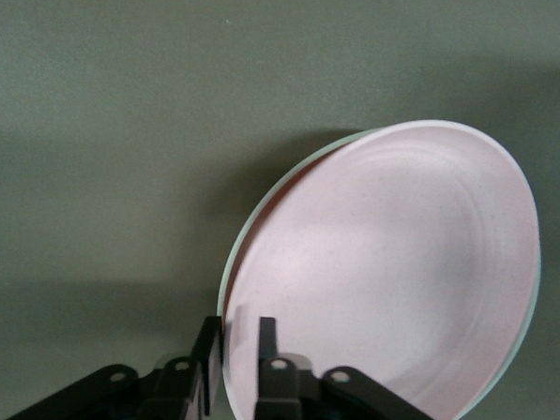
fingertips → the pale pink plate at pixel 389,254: 0.098 m
